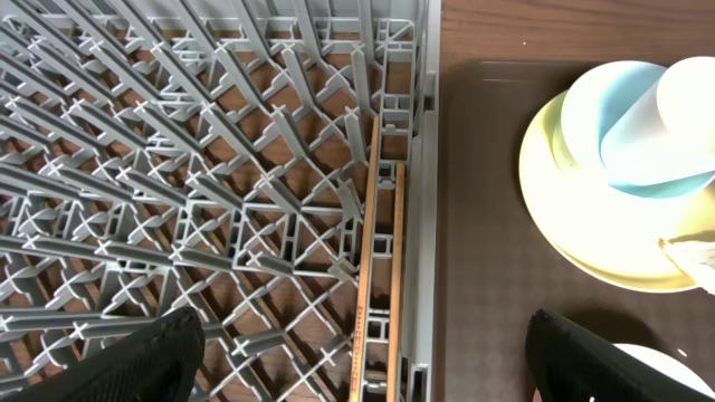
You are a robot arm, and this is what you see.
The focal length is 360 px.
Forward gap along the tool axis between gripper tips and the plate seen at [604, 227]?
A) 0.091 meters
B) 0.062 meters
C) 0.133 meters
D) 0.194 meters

D

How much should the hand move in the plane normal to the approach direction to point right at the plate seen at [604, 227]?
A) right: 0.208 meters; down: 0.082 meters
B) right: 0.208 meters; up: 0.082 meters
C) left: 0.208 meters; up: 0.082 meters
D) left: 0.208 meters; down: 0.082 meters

A

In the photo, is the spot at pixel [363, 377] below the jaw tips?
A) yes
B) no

A

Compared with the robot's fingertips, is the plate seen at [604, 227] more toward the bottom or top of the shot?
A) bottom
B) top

B

